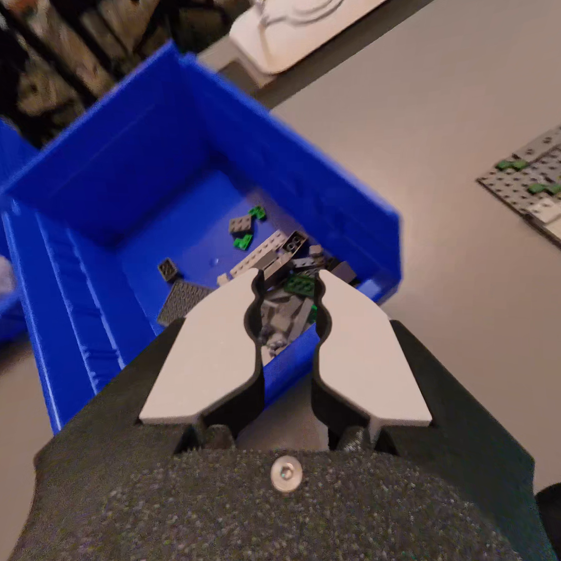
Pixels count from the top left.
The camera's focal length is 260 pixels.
Tell me the distance from the camera to the point at (52, 102). A rough figure will do. Don't use digits.
=> Two hundred one centimetres
How far do you reckon the point at (506, 144) is from the point at (100, 195)? A rough figure will do. Don't use digits.
=> Forty centimetres
Camera-to-point at (100, 195) range? A rough figure will do. Don't use digits.
=> Thirty centimetres
Is the point at (506, 144) out past 10 centimetres from the camera? (Y/N)
=> Y
The point at (74, 383) — depth? A rough figure will do. Don't use digits.
=> Seventeen centimetres
Quick one: depth of the point at (14, 59)? A rough figure will do. Don't use digits.
=> One hundred eighteen centimetres
